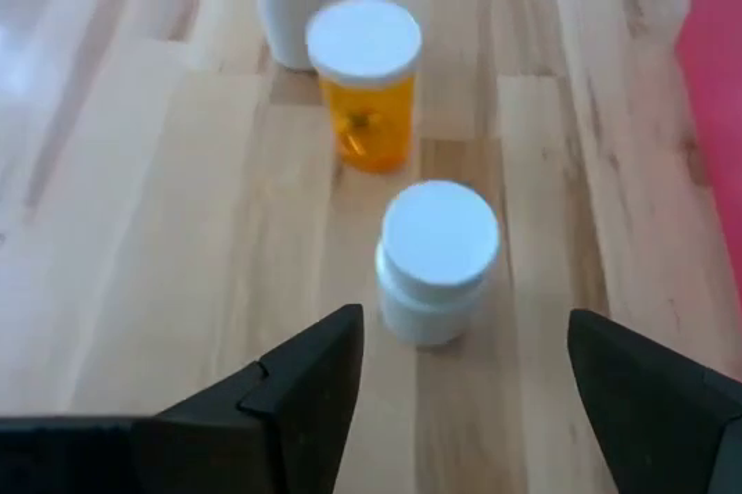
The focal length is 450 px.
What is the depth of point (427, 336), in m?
0.179
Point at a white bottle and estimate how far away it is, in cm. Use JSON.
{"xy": [440, 240], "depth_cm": 13.4}
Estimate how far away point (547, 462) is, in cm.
17.5
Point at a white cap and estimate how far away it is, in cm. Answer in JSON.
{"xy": [364, 32], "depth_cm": 17.6}
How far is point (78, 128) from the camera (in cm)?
22.7
